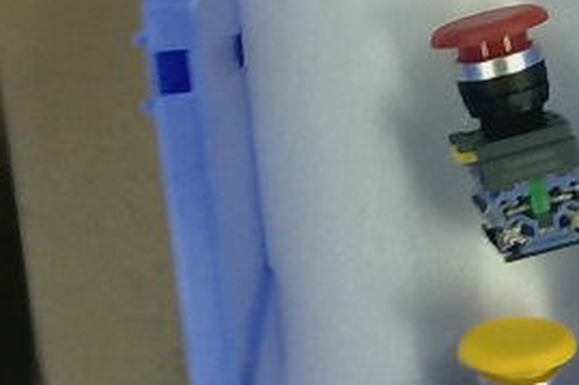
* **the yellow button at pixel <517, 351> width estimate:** 38 millimeters.
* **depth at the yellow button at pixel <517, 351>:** 329 millimeters.
